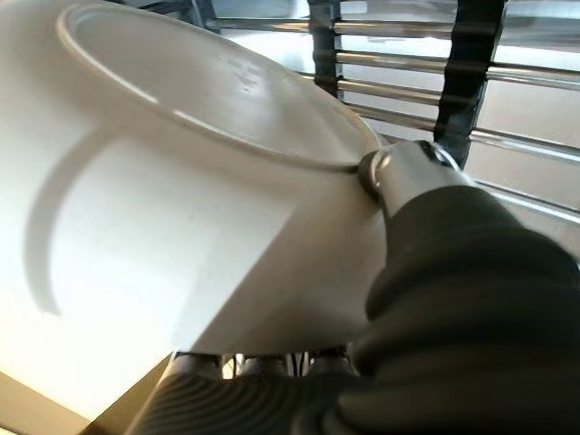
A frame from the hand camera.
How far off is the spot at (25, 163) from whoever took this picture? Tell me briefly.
Around 7.1 centimetres.

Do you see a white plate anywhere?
yes

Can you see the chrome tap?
no

